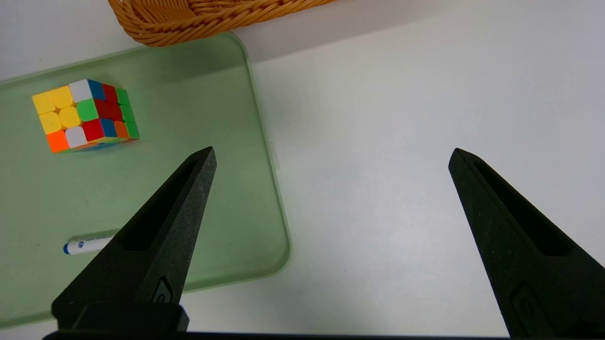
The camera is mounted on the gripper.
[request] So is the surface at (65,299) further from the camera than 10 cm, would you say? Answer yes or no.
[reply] no
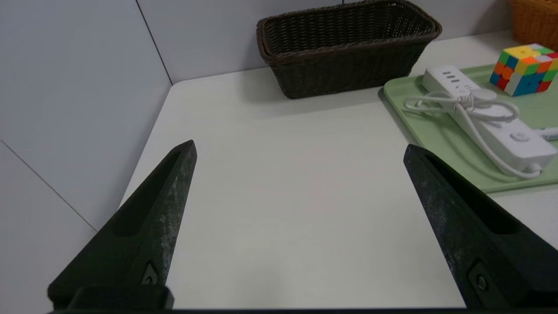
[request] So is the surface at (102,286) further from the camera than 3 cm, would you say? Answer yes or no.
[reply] yes
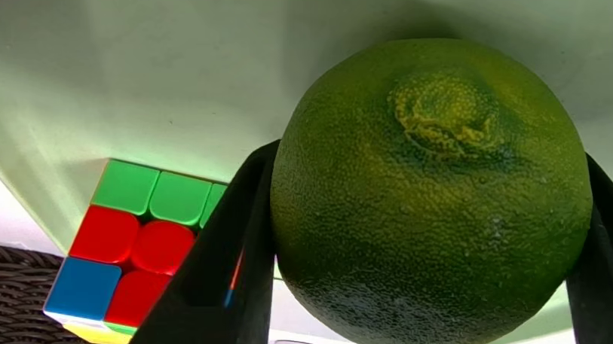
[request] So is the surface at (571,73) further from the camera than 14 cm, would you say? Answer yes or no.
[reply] no
